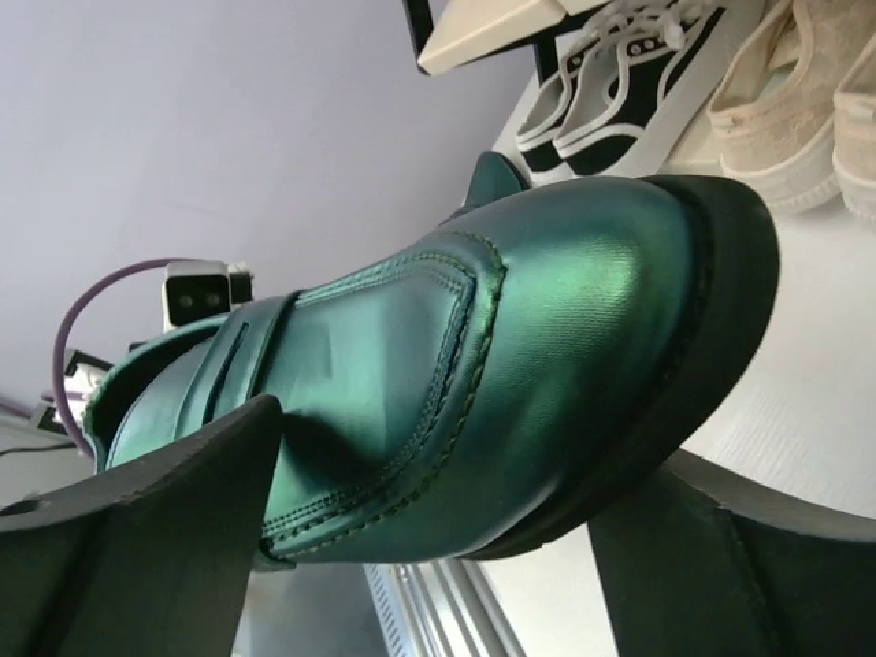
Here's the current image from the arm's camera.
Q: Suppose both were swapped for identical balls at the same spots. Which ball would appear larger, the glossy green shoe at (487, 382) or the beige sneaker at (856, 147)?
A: the glossy green shoe
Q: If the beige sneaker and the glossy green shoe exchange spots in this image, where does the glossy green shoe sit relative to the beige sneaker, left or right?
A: right
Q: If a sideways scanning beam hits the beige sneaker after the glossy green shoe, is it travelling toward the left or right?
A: right
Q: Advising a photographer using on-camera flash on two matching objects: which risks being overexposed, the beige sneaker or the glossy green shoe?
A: the glossy green shoe
